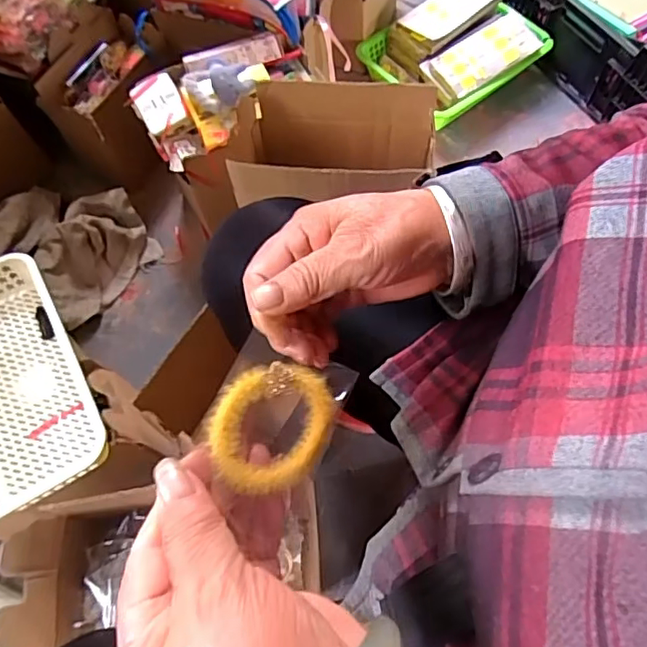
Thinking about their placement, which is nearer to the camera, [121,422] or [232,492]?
[232,492]

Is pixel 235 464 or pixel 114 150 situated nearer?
pixel 235 464

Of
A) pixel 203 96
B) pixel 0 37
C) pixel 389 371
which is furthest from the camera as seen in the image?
pixel 0 37

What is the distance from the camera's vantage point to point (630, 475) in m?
0.168

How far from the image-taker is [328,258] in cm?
27.4

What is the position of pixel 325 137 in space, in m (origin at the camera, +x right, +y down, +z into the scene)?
(0.005, -0.212, 0.613)

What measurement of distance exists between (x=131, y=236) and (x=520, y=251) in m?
0.727

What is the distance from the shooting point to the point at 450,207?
0.946ft

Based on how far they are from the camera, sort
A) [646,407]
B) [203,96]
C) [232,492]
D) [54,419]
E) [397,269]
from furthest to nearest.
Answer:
[203,96], [54,419], [397,269], [232,492], [646,407]

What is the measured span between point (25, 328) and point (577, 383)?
63.9cm

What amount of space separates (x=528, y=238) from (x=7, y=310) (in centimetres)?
61.4

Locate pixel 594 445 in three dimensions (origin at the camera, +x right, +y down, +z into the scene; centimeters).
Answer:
(9.5, 4.2, 18.8)

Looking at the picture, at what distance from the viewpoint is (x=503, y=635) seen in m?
0.199

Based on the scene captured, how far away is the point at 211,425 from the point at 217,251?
0.202 metres

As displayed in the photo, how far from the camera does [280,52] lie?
2.507ft

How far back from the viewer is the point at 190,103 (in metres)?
0.708

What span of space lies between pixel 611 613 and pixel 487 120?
976mm

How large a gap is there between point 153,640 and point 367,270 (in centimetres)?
16.8

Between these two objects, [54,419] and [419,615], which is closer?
[419,615]

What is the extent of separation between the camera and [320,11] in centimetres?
84.6

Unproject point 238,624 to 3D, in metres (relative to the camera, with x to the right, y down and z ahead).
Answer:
(-0.026, 0.097, 0.198)

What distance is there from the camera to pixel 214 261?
0.430m

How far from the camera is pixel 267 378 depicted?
0.267 m
